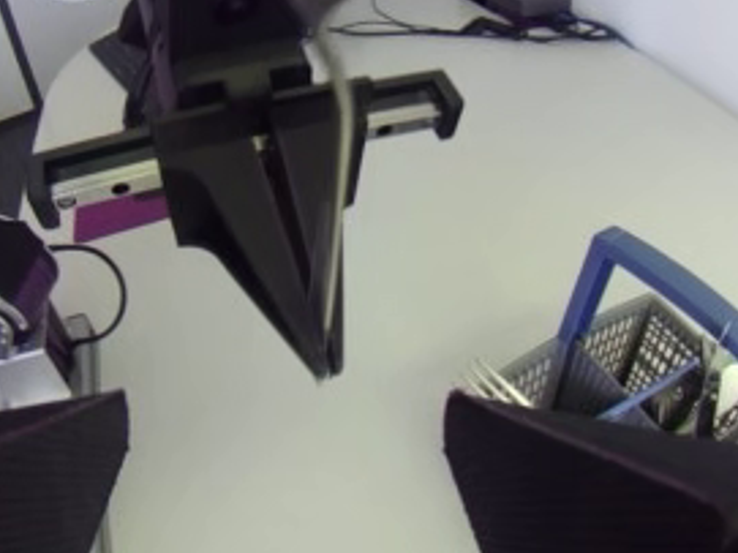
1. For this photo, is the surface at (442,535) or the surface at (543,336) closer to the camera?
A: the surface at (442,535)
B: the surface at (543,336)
A
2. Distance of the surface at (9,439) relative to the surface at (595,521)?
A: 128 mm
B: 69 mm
B
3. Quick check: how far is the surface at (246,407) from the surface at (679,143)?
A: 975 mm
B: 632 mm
B
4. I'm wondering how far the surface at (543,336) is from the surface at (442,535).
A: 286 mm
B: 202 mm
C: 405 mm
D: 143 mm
B
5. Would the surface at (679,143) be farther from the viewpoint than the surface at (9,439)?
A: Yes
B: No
A
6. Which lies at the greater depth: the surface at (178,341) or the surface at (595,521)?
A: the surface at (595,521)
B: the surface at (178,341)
B
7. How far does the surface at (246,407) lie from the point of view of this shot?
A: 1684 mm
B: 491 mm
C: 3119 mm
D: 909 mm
B
